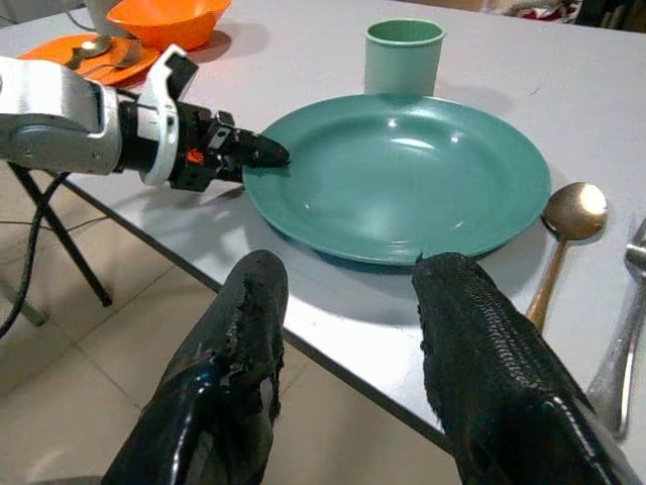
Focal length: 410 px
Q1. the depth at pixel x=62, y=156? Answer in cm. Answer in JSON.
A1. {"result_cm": 24.9}

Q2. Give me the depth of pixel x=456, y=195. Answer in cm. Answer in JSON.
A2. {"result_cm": 32.6}

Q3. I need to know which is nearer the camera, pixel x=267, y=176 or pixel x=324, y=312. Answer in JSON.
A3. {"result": "pixel x=324, y=312"}

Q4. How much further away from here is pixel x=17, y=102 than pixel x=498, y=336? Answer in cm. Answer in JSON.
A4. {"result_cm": 16.1}

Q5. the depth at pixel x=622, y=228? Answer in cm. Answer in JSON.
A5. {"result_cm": 29.5}

